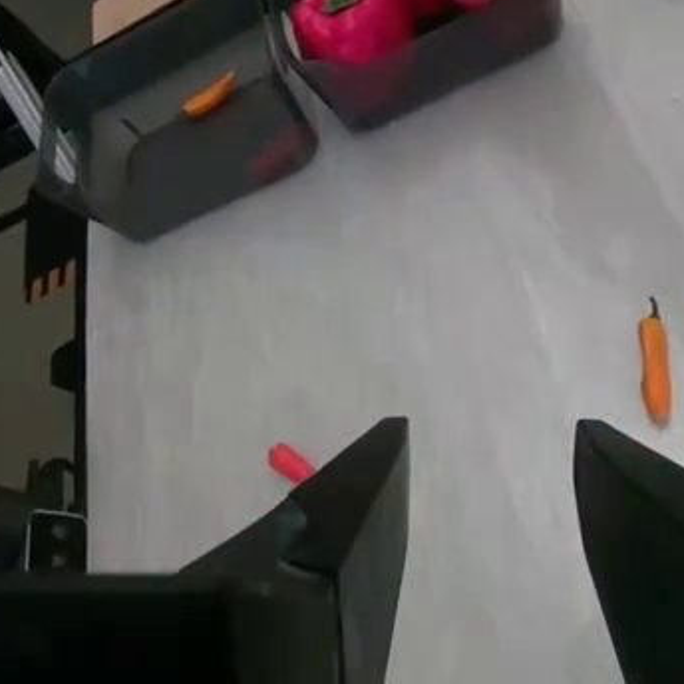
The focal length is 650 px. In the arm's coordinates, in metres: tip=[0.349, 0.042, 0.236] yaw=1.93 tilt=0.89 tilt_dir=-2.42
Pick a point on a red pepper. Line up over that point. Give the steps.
Red pepper: pixel (350, 18)
Going straight down, the gripper lands at: (653, 568)
Gap right in the picture: about -0.133 m
Gap up in the picture: about 0.334 m
Picture right, in the arm's axes = (cos(yaw), sin(yaw)) = (cos(1.93), sin(1.93)) = (-0.352, 0.936)
Picture up, in the arm's axes = (-sin(yaw), cos(yaw)) = (-0.936, -0.352)
Move = gap right * picture right + gap up * picture up = -0.133 * (-0.352, 0.936) + 0.334 * (-0.936, -0.352) = (-0.266, -0.242) m
New position = tip + move = (0.349, 0.042) + (-0.266, -0.242) = (0.083, -0.200) m
Distance to move = sqrt((-0.266)^2 + (-0.242)^2) = 0.360 m
Lined up to begin with (within 0.02 m)? 0.360 >= 0.02, so no
